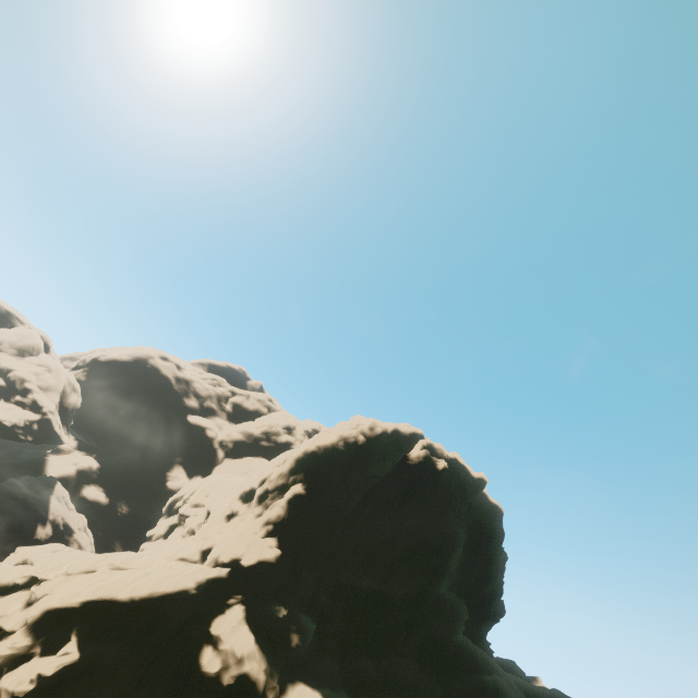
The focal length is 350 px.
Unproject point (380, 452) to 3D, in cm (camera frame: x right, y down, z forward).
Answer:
(343, 1136, 3847)

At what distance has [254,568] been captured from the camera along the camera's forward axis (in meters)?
28.8

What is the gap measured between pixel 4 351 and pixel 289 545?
259 feet

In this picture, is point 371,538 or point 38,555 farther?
point 38,555

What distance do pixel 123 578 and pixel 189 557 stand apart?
686 cm

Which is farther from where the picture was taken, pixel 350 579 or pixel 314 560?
pixel 350 579

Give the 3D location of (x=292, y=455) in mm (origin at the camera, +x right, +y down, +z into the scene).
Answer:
(-5950, 11264, 36969)

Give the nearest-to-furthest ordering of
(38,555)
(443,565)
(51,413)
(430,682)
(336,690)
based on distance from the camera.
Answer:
(336,690) < (430,682) < (443,565) < (38,555) < (51,413)

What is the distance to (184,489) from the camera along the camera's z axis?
54.2 m

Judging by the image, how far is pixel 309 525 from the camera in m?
33.2

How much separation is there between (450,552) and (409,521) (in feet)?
20.9

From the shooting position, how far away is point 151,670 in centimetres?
2153

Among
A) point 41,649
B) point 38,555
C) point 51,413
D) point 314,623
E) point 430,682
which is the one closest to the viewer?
point 41,649

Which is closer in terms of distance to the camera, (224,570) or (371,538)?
(224,570)

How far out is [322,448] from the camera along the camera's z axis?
36500 mm

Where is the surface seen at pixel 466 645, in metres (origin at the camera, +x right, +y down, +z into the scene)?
(12.03, 30.38, 35.81)

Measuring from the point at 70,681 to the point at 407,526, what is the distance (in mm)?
26739

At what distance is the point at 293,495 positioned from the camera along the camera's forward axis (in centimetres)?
3384

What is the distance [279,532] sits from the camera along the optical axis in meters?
32.3

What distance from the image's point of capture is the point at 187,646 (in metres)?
23.2

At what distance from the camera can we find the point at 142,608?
2269 centimetres

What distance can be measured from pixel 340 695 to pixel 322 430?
73.1 ft

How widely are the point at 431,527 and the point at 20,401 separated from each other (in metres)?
73.9
